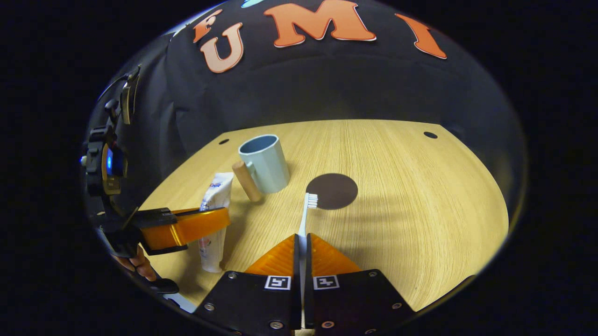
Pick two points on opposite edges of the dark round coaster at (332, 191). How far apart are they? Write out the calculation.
Real size ≈ 9.5 cm
Opposite edges: (306, 191), (358, 191)
Size in the image = 358 - 306 = 52 px
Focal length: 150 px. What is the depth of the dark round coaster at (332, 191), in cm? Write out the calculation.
Depth = focal length · real size / size in the image = 150 · 9.5 / 52 = 27.4 cm
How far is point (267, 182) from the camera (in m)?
0.27
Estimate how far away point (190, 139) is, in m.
0.69
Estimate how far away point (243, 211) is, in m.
0.27
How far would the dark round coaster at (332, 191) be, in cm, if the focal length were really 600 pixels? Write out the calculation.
Depth = focal length · real size / size in the image = 600 · 9.5 / 52 = 109.6 cm
